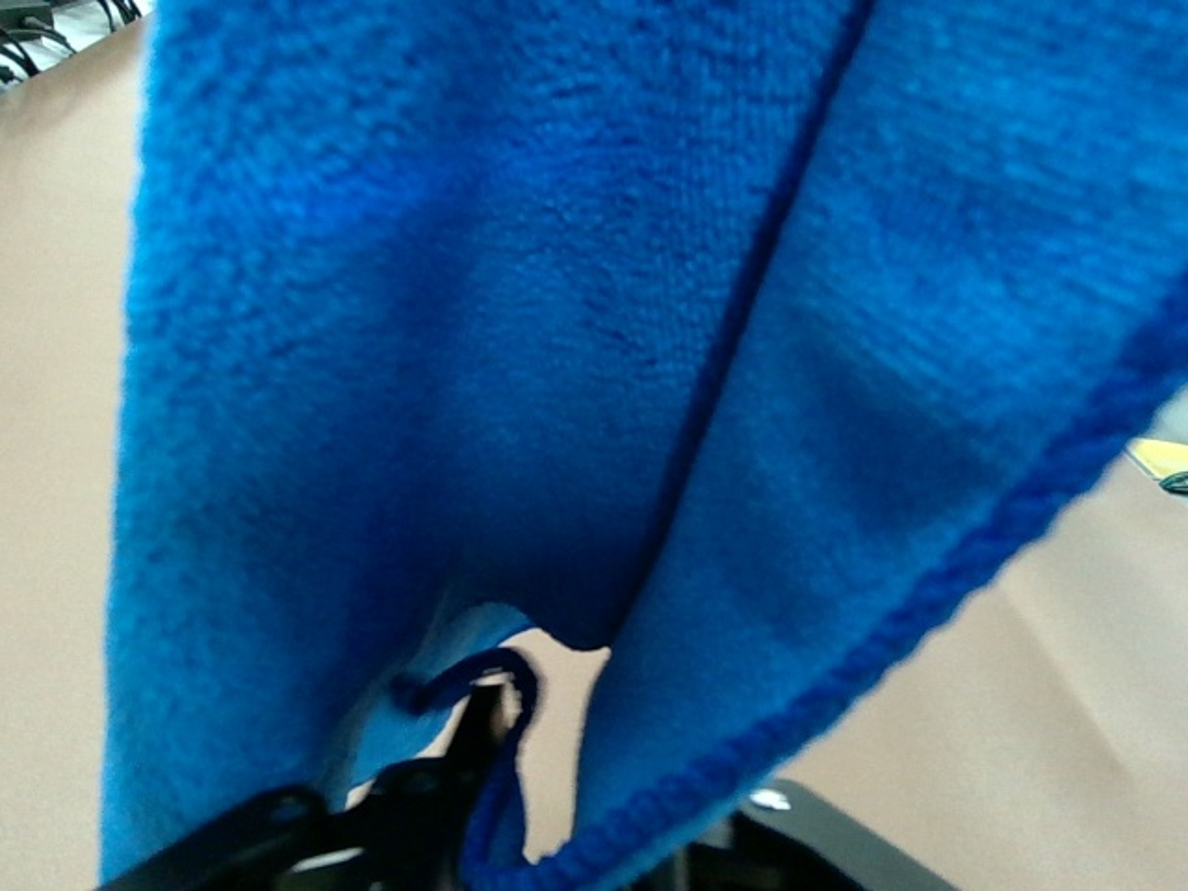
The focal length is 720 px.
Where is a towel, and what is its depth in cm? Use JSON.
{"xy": [559, 335], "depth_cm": 10.1}
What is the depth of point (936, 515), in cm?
7.5
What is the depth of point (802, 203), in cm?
8.6
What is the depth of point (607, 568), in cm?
12.0
